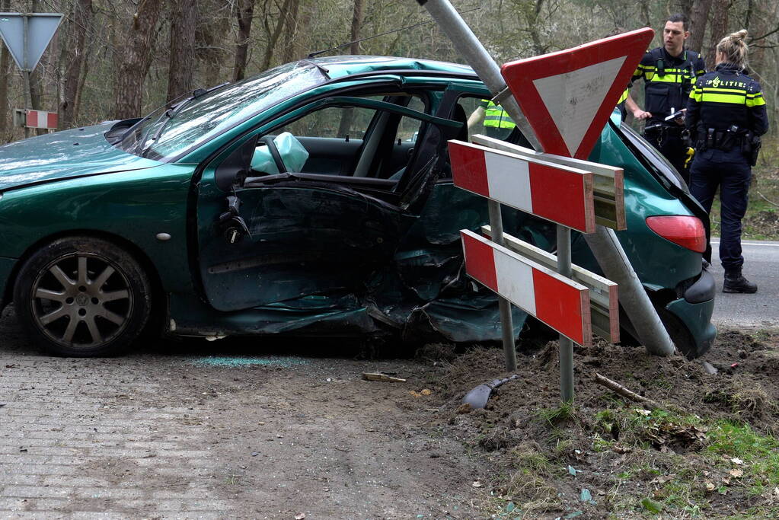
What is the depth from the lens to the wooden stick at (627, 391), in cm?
397.9
